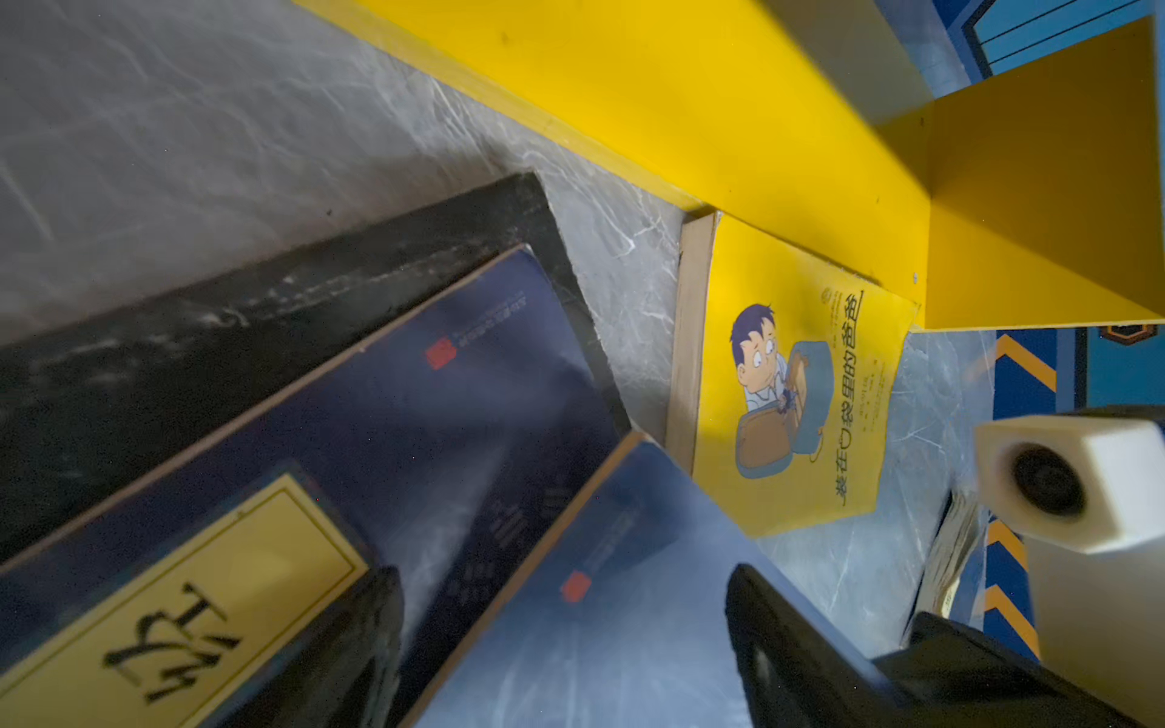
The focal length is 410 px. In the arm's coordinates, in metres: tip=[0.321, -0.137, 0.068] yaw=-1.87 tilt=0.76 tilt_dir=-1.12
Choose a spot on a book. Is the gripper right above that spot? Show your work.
Book: pixel (790, 335)
Where the gripper would land: (506, 548)
Error right in the picture ≈ 0.173 m
Error up in the picture ≈ 0.065 m
Picture right, in the arm's axes = (cos(yaw), sin(yaw)) = (cos(-1.87), sin(-1.87)) = (-0.295, -0.956)
Picture up, in the arm's axes = (-sin(yaw), cos(yaw)) = (0.956, -0.295)
Move = error right × picture right + error up × picture up = 0.173 × (-0.295, -0.956) + 0.065 × (0.956, -0.295) = (0.011, -0.185) m
Goal = tip + move = (0.321, -0.137) + (0.011, -0.185) = (0.332, -0.322) m
Distance to move = √(0.011² + (-0.185)²) = 0.185 m
Lined up (within 0.02 m)? 0.185 ≥ 0.02, so no
